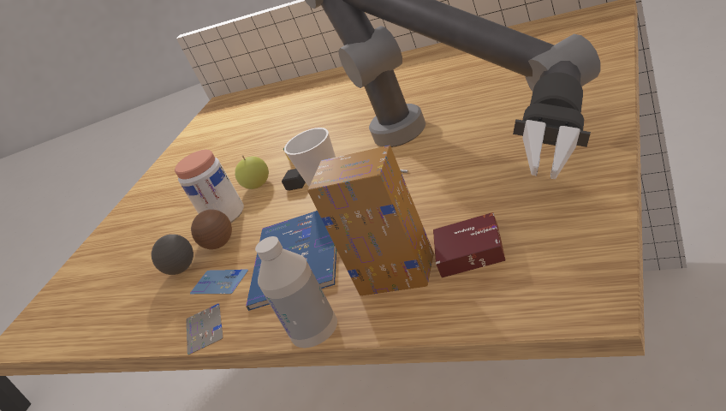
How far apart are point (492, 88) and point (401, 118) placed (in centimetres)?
18.8

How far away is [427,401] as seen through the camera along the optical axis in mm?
1714

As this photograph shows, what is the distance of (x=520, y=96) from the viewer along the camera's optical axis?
4.046 feet

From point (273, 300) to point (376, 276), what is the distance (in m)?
0.14

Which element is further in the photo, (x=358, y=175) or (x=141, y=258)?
(x=141, y=258)

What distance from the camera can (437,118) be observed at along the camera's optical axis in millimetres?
1282

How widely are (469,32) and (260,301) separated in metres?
0.51

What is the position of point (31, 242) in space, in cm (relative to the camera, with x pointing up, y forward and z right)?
(-17.9, 340.9, -159.2)

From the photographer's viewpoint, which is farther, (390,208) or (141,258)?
(141,258)

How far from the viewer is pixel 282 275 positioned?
2.781 ft

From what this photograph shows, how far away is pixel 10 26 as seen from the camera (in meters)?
4.29

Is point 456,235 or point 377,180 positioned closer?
point 377,180

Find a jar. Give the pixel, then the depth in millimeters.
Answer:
(208, 184), 1198 millimeters

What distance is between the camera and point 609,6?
55.09 inches

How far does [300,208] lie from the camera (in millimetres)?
1199

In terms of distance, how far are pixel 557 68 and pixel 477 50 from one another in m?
0.14

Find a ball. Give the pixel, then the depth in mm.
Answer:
[211, 229], 1149 mm

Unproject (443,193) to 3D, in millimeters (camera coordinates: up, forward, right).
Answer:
(19, 1074, 122)

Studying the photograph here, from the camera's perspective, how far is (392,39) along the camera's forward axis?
1181 mm
